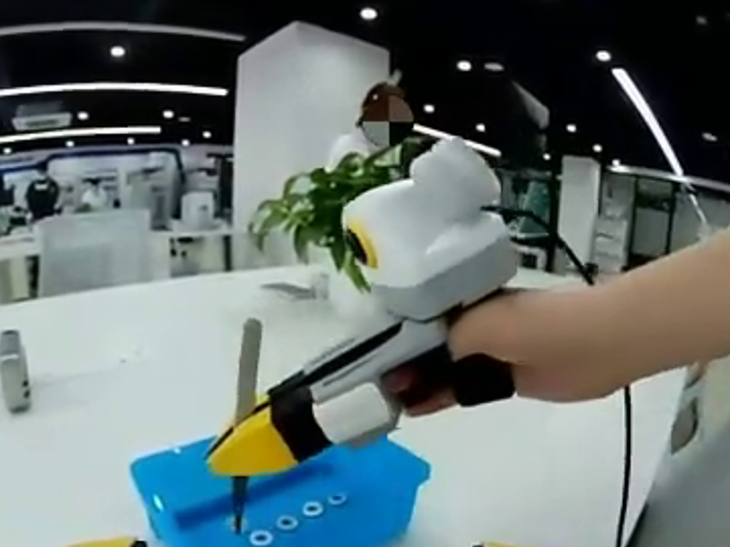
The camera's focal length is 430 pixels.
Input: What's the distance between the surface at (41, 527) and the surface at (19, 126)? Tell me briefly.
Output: Around 555.5 cm, point to point.
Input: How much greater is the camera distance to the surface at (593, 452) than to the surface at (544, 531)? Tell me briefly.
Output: Just about 11.3 cm.
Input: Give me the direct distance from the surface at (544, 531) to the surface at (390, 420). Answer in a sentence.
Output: My estimate is 19.8 cm.
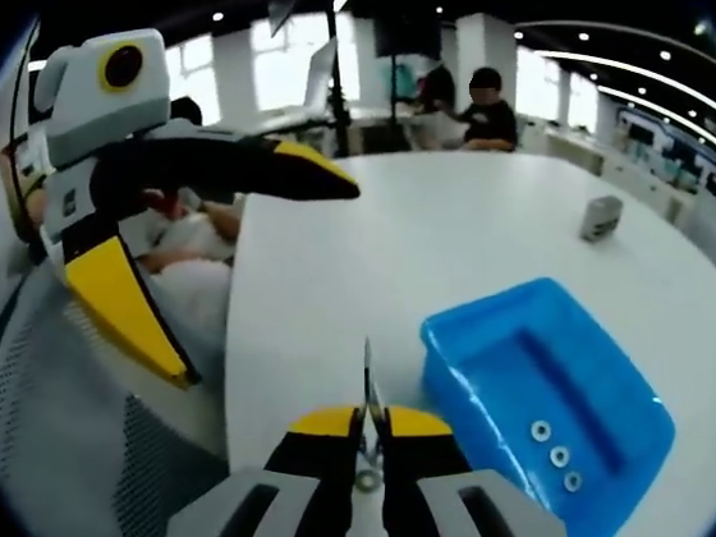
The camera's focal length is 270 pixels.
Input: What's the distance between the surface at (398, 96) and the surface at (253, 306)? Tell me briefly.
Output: Around 179.1 cm, point to point.
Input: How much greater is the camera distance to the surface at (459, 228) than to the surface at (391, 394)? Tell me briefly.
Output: Just about 18.1 cm.
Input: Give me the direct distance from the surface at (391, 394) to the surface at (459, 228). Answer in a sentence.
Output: My estimate is 25.7 cm.
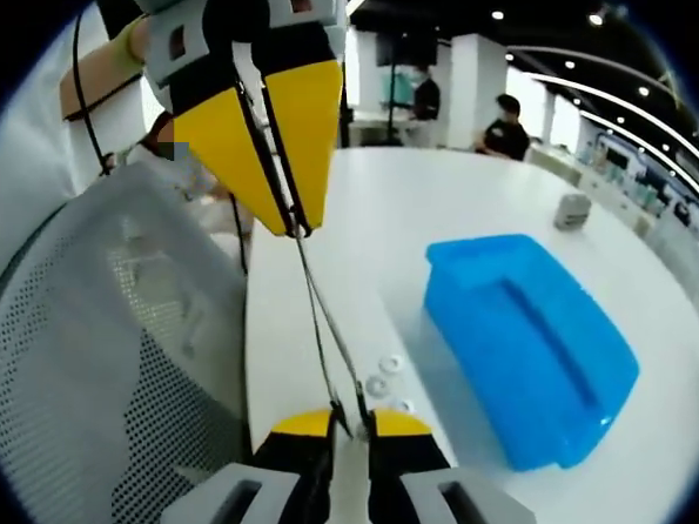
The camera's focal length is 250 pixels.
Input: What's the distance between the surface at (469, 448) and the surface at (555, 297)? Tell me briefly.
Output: Around 14.5 cm, point to point.
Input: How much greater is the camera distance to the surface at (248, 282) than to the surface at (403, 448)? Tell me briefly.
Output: Just about 16.2 cm.
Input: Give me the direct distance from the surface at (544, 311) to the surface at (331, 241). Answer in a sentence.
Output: My estimate is 23.1 cm.
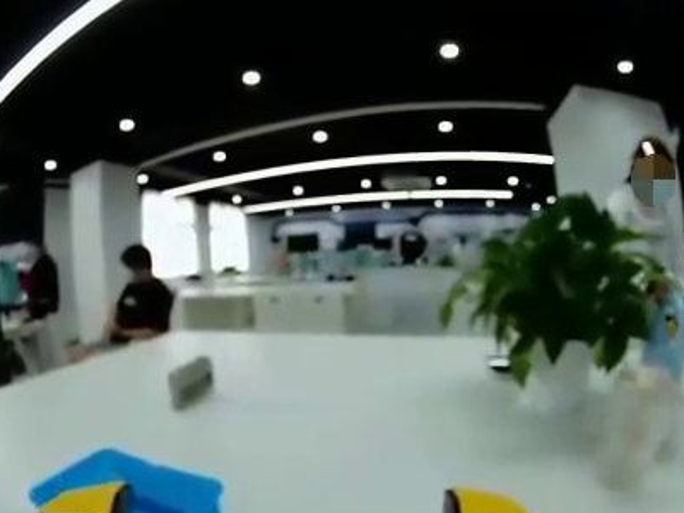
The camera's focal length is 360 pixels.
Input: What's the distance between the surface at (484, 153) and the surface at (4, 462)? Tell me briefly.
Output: Around 516.3 cm, point to point.
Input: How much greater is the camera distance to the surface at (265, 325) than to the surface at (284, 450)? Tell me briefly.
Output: Just about 244.2 cm.
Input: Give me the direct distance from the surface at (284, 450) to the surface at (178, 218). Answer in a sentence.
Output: My estimate is 521.8 cm.
